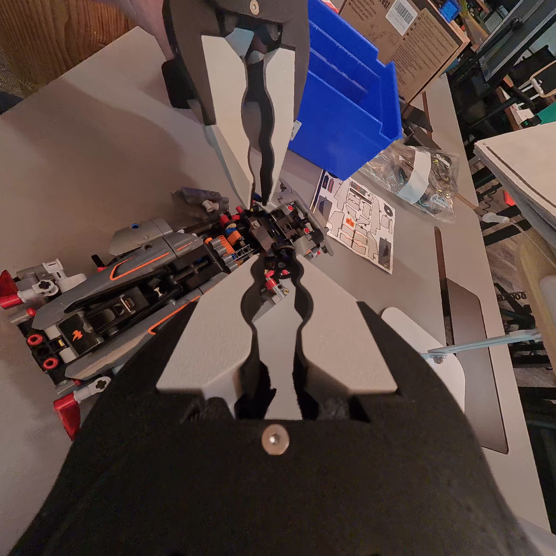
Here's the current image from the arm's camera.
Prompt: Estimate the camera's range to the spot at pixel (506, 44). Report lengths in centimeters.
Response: approximately 100.0 cm

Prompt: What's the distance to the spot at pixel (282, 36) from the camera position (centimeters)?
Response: approximately 15.0 cm

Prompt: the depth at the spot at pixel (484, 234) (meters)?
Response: approximately 2.171 m

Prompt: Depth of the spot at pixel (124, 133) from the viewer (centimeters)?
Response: approximately 25.0 cm

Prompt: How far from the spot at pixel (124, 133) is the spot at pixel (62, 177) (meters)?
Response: approximately 0.082 m

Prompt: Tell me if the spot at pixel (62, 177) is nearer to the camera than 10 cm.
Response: nope

